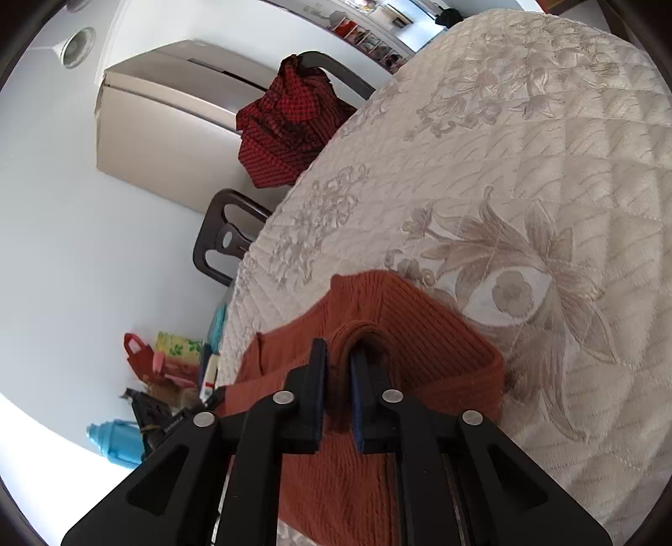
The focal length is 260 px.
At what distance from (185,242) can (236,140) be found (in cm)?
54.6

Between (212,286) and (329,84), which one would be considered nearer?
(329,84)

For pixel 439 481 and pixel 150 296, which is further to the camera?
pixel 150 296

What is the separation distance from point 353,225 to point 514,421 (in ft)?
0.66

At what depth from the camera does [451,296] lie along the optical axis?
121 millimetres

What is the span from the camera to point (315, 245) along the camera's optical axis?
29.3 centimetres

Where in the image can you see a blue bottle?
(115, 445)

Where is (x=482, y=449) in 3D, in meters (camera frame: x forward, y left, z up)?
(0.051, -0.041, -0.046)

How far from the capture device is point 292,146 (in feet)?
2.10

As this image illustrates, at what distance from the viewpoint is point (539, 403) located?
0.213 feet

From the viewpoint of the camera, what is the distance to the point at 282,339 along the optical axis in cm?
26.1

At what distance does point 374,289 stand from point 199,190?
122.2cm

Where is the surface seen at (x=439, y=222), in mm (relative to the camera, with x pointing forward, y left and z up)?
(143, -63, 35)

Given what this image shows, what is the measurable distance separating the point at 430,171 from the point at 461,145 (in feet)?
0.10

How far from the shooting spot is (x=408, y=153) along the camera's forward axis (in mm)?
197

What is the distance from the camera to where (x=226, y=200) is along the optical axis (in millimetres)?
758

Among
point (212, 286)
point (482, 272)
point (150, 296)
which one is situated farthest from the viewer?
point (212, 286)

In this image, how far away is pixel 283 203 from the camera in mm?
533
